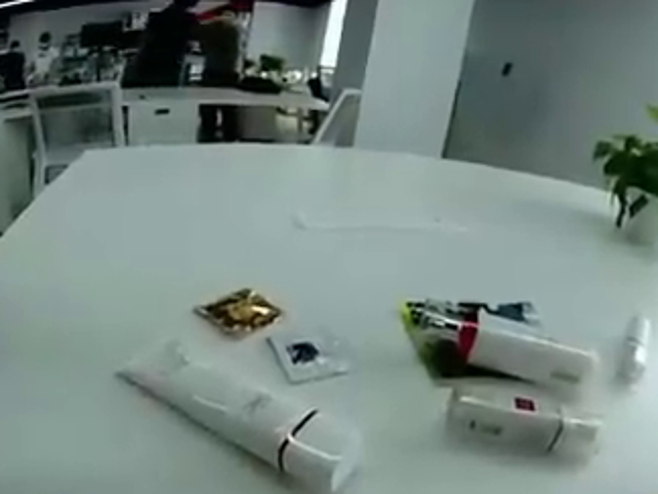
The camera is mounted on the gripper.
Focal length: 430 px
How far does the camera sit from the surface at x=279, y=188?
(A) 16 cm
(B) 8 cm
(C) 36 cm
(D) 77 cm
-> (D) 77 cm
distance the surface at x=543, y=27 and the surface at x=279, y=188
(A) 312 cm
(B) 582 cm
-> (A) 312 cm
how far apart the surface at x=88, y=470 and the surface at x=567, y=118
(A) 171 cm
(B) 326 cm
-> (B) 326 cm
the surface at x=88, y=470 further from lens than the surface at x=543, y=27
(A) No
(B) Yes
-> (A) No
Next, the distance between the surface at x=360, y=222 and the surface at x=429, y=334.
(A) 32 cm
(B) 11 cm
(C) 19 cm
-> (A) 32 cm
Given the surface at x=567, y=118 and the surface at x=638, y=434, return the one farther from the camera.
(A) the surface at x=567, y=118
(B) the surface at x=638, y=434
-> (A) the surface at x=567, y=118
